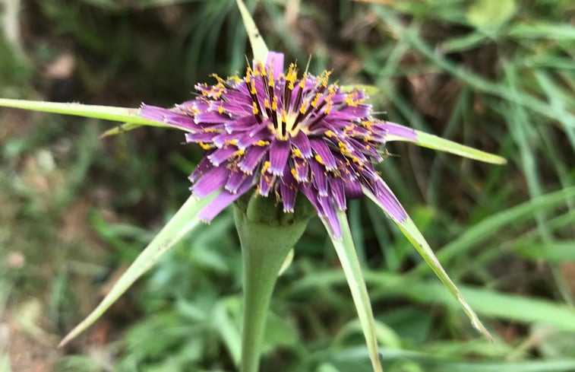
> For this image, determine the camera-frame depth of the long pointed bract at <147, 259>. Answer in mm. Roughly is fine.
Approximately 122 millimetres.
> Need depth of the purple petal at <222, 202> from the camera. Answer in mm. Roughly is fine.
The camera is 129 millimetres from the purple petal at <222, 202>.
